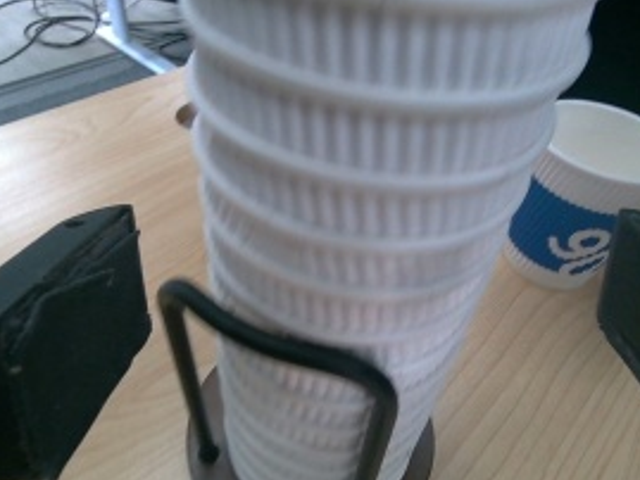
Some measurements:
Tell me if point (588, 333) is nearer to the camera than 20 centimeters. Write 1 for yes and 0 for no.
0
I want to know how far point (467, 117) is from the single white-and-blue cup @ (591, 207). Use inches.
Looks like 8.4 inches.
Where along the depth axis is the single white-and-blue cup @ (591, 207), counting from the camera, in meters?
Its depth is about 0.258 meters.
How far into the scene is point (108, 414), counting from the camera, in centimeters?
I'd estimate 23.5 centimeters.
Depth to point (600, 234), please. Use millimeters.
It's 268 millimeters away.
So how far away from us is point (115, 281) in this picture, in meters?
About 0.083 meters from the camera.
